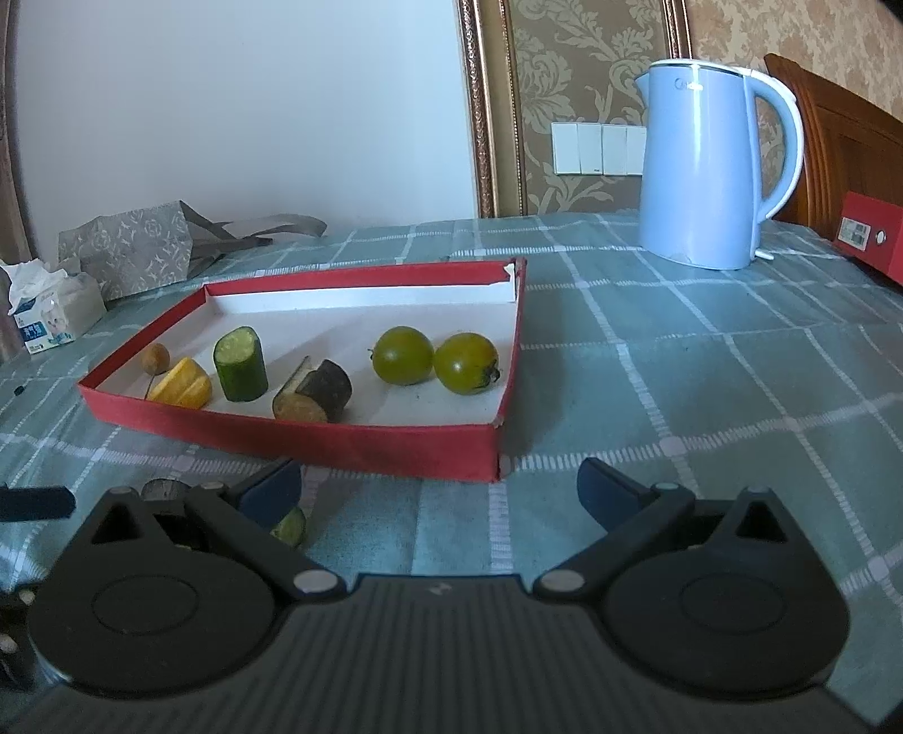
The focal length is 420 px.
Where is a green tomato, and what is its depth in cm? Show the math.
Position in the image: (402, 353)
Endpoints: (371, 355), (433, 355)
Size in pixels = 433 - 371 = 62 px
Physical size ~ 3.7 cm
Distance = focal length * physical size / size in pixels = 420 * 3.7 / 62 = 25.1 cm
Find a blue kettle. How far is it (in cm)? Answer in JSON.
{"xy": [704, 207], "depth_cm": 36.4}
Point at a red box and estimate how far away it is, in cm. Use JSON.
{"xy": [337, 311], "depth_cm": 35.4}
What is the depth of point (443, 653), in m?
0.043
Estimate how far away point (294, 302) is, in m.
0.371
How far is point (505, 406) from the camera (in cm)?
17.7
